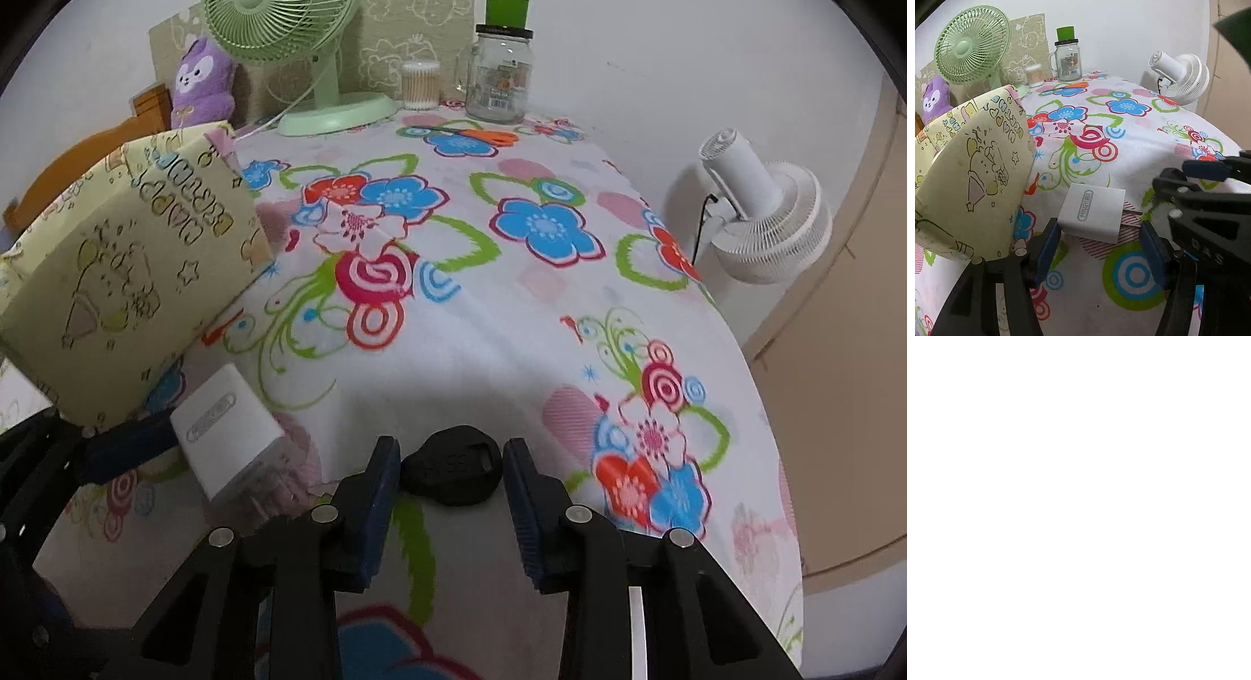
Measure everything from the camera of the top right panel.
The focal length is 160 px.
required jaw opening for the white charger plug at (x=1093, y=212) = 4.4cm
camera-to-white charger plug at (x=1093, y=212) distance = 11.1cm
